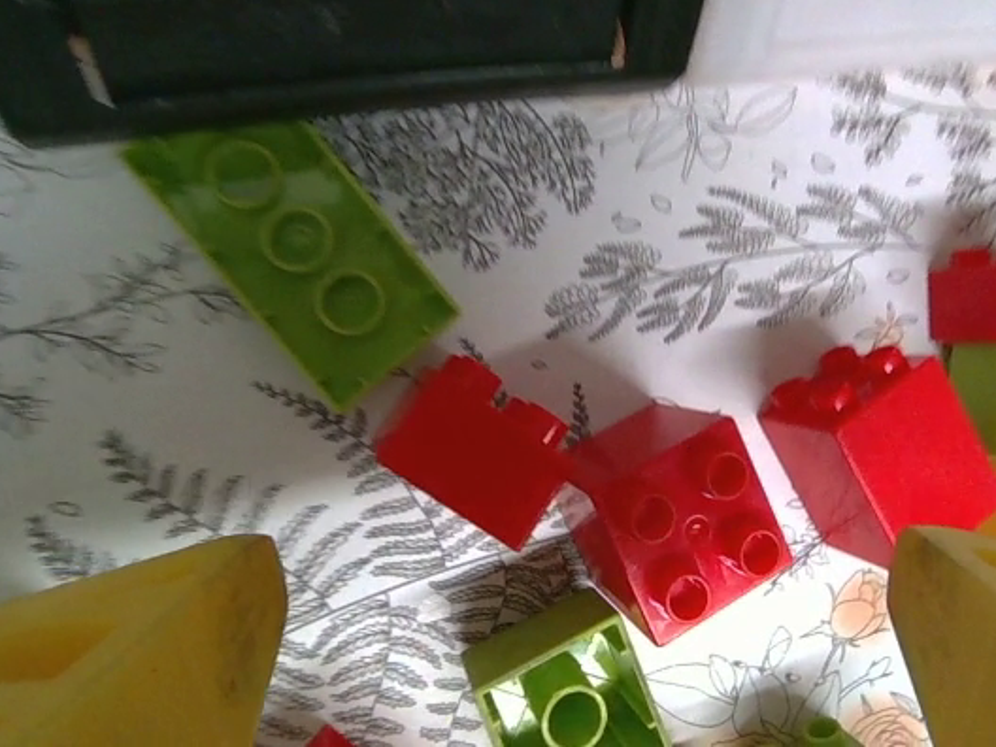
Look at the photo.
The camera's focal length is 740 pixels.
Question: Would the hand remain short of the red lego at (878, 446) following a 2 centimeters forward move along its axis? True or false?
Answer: True.

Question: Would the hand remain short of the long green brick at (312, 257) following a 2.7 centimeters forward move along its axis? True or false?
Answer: True.

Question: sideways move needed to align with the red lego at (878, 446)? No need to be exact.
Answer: 6 centimeters right.

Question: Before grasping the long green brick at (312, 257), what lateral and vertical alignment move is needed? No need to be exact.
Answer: 5 centimeters left, 2 centimeters up.

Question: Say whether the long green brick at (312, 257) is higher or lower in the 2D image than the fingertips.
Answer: Higher.

